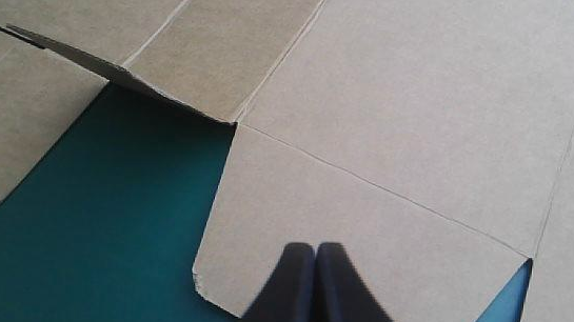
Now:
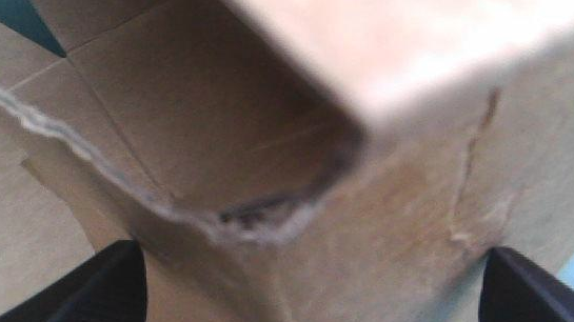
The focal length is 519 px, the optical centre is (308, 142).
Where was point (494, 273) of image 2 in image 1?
on the gripper
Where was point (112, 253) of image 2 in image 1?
on the gripper
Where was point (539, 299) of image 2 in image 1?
on the gripper
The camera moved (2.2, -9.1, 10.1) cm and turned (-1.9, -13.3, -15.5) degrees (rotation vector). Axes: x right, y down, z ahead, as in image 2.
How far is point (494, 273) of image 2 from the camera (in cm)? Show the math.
In image 1: it moves with the camera, so can't triangulate
Depth by eye ≈ 11.3 cm
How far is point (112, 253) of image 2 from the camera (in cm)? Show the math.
In image 1: it moves with the camera, so can't triangulate
Depth by eye ≈ 10.9 cm
